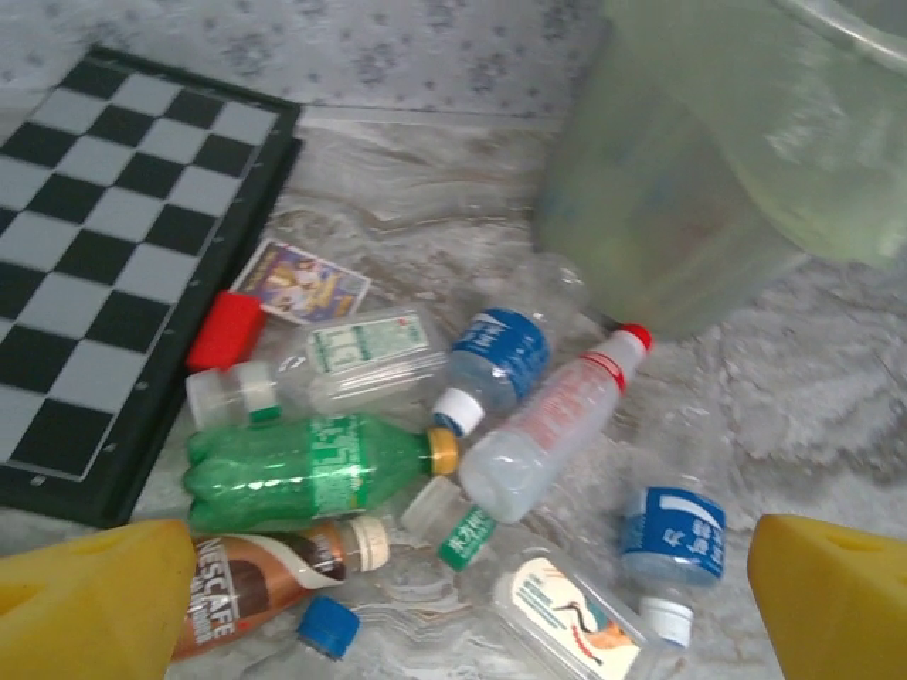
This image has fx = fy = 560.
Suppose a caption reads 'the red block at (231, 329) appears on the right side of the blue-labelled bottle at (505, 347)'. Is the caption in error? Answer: yes
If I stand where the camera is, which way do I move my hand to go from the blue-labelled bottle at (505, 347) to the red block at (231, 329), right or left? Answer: left
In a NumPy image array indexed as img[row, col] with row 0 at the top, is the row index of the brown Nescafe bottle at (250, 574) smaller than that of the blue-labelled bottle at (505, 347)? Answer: no
